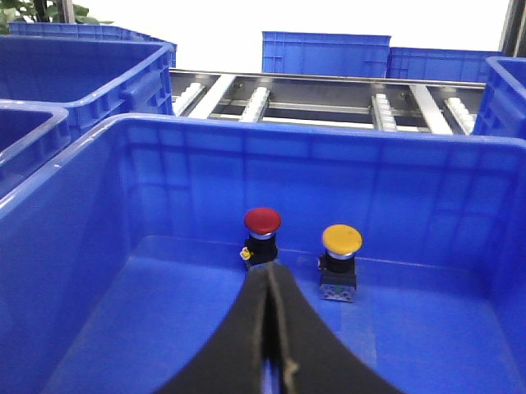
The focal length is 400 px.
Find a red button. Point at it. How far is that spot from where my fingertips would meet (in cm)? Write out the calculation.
Where the fingertips would meet: pixel (268, 298), depth ≈ 11.7 cm
Red button: pixel (261, 221), depth ≈ 40.8 cm
Forward = object depth − fingertip depth = 40.8 − 11.7 = 29.1 cm
Right of the fingertips ≈ -0.5 cm
Down from the fingertips ≈ 0.1 cm
Total distance = √(forward² + right² + down²) = √(29.1² + (-0.5)² + 0.1²) = 29.1 cm
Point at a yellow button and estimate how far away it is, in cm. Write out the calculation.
Location: (342, 238)
Opposite edges: (323, 239), (362, 239)
Size in the image = 362 − 323 = 39 px
True size ≈ 3.7 cm
Depth = focal length × true size / size in the image = 400 × 3.7 / 39 = 37.9 cm
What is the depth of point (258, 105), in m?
0.967
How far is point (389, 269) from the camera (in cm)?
45.4
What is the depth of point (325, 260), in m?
0.408
